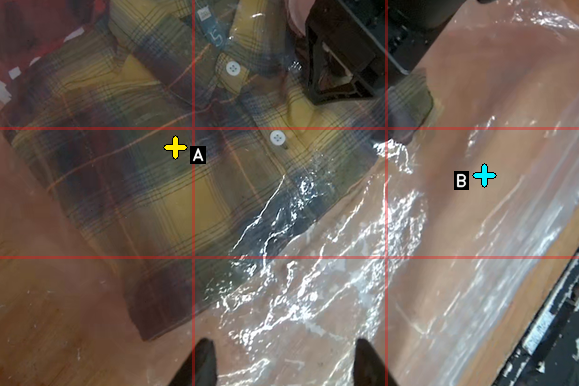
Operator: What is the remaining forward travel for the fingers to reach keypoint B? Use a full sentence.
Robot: Measured along the approach axis, the fingertips are short of keypoint B by 18.8 cm.
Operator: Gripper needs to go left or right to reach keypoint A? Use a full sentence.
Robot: Measured against the claw, keypoint A lies left.
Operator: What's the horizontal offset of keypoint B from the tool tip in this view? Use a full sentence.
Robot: The lateral offset of keypoint B from the gripper fingertips is 18.1 cm right.
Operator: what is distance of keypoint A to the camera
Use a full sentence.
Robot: Keypoint A sits 24.5 cm from the camera.
